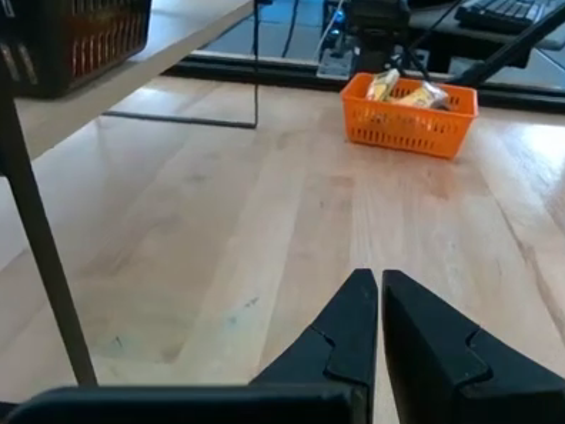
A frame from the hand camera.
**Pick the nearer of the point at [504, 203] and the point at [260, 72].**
The point at [504, 203]

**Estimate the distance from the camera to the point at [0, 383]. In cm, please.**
26.0 cm

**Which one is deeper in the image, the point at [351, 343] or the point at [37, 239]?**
The point at [37, 239]

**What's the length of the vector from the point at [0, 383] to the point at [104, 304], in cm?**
6.8 cm

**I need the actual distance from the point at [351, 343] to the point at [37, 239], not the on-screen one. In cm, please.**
14.5 cm

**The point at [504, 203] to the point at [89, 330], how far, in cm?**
36.7 cm

